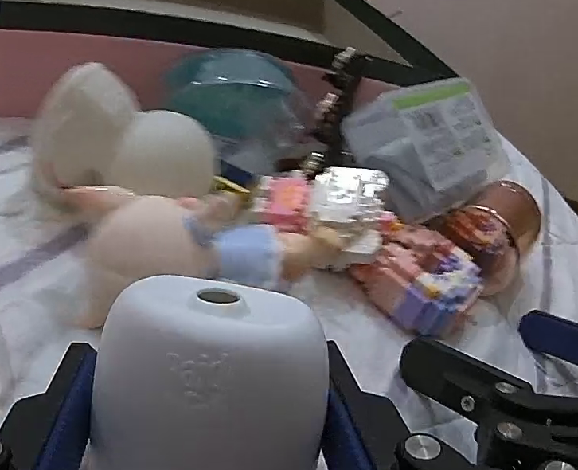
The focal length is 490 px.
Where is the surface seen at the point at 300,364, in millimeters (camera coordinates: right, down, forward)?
(3, 24, 89)

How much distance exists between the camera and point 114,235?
0.13 m

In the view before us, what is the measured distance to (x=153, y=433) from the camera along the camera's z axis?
8.5 centimetres

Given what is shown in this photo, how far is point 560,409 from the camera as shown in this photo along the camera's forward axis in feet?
0.40

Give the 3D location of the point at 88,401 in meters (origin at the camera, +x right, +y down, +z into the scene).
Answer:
(-0.041, 0.035, 0.092)

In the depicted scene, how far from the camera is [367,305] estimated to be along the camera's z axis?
0.647 feet

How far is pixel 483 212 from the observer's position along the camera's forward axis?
22.2 centimetres

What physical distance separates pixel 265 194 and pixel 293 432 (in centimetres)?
13.0

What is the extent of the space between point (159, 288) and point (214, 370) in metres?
0.02

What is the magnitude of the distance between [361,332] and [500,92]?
6.470ft

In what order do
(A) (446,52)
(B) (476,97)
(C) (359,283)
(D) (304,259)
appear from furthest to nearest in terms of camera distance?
(A) (446,52) → (B) (476,97) → (C) (359,283) → (D) (304,259)

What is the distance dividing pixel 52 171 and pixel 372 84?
0.18 meters

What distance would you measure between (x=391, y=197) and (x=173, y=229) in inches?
4.48

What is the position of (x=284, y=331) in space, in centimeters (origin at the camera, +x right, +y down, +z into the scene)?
(-0.1, 1.8, 9.1)

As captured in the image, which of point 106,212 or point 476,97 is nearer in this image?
point 106,212

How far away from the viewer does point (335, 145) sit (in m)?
0.23

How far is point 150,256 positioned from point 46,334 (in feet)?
0.13

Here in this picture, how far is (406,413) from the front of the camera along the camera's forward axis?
0.16 meters

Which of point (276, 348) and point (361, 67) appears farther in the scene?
point (361, 67)

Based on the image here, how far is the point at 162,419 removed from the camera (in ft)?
0.28

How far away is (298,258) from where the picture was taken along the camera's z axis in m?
0.17

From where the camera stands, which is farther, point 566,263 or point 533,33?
point 533,33

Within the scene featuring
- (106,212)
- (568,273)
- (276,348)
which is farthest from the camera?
(568,273)
